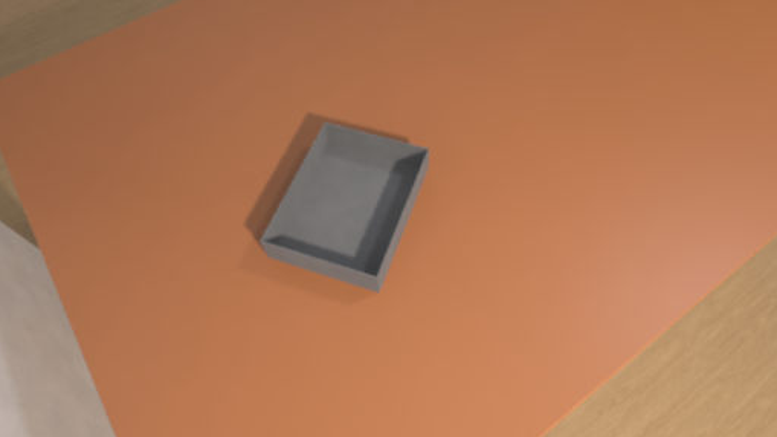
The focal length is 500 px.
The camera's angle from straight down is 31 degrees.
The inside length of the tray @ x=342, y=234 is 8 in.
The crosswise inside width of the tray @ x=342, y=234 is 6 in.
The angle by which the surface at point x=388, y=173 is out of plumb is 90 degrees.
